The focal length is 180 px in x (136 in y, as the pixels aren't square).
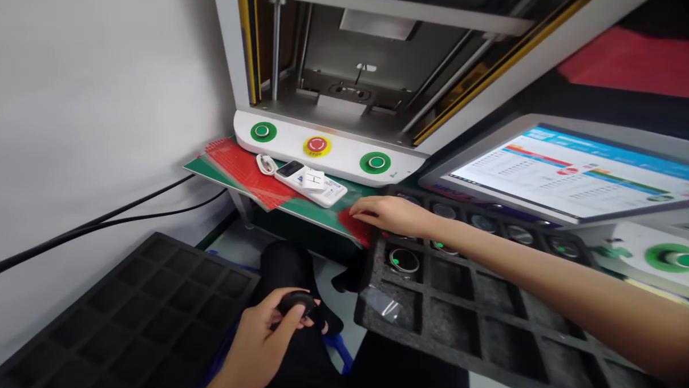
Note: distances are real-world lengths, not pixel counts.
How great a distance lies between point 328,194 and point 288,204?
8.0 cm

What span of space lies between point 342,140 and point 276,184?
180 mm

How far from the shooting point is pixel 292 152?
0.370 metres

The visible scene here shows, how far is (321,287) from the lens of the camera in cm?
78.9

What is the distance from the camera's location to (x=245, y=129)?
35.4 cm

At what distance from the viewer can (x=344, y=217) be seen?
0.365 metres

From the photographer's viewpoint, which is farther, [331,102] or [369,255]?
[331,102]

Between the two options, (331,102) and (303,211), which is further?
(331,102)

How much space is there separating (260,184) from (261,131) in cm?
14.8

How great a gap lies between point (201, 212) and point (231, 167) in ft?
1.221

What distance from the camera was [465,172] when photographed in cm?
41.4

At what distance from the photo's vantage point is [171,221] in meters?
0.428

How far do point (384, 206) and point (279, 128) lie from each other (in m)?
0.289

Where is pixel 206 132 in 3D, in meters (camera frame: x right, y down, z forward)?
(-0.308, -0.187, 0.340)

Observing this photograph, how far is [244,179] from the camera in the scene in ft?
1.109

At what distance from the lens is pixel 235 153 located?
36.7 centimetres

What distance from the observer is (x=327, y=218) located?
1.149 feet

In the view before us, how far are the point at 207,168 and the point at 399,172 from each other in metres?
0.399

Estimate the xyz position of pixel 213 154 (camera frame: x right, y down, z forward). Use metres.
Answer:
(-0.293, -0.120, 0.347)

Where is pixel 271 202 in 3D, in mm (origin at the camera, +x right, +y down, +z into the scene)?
(-139, 23, 327)
